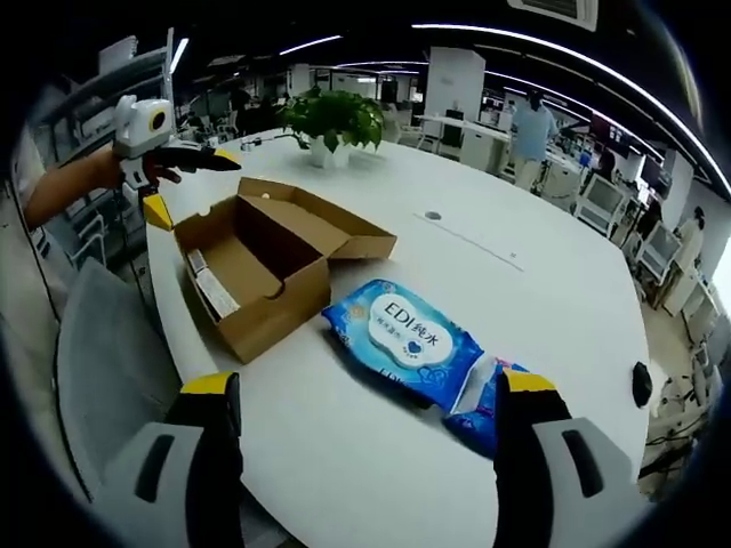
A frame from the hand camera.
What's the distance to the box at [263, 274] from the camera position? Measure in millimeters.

380 millimeters

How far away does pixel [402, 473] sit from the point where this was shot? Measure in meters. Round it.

0.18 meters

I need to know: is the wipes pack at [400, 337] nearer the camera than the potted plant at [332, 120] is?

Yes

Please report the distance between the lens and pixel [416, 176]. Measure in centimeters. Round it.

77 centimeters

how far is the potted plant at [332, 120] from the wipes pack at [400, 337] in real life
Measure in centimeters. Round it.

66 centimeters

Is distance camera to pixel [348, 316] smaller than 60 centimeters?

Yes

